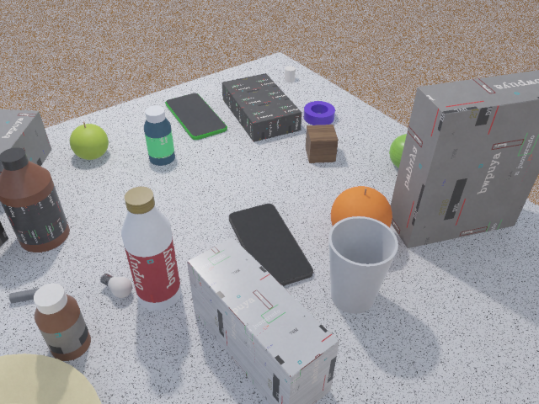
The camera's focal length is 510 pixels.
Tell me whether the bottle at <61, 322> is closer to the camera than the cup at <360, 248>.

Yes

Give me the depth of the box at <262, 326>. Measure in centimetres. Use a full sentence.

Judging by eye, the box at <262, 326> is 49.1 centimeters from the camera.

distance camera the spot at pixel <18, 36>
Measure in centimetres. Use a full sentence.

The photo places the spot at pixel <18, 36> at a depth of 273.1 centimeters.

